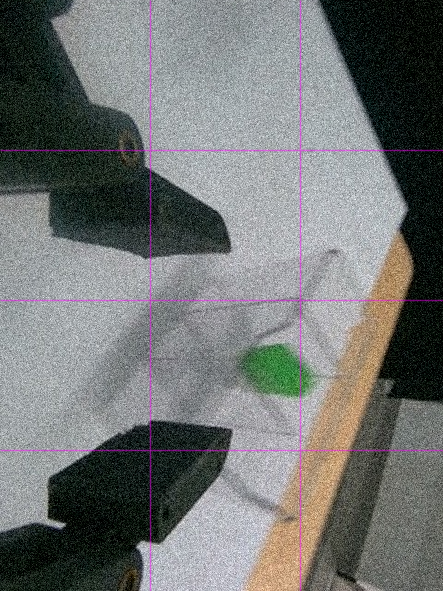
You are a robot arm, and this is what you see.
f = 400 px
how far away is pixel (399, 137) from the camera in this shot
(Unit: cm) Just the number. 93.3
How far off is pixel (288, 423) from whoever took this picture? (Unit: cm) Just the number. 21.0
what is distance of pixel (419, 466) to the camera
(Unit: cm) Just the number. 149.3
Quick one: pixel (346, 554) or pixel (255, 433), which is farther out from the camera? pixel (346, 554)
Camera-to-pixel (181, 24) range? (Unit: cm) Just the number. 30.0
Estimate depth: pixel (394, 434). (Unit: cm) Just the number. 165.2
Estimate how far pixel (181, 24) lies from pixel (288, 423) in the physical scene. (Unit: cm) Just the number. 29.0
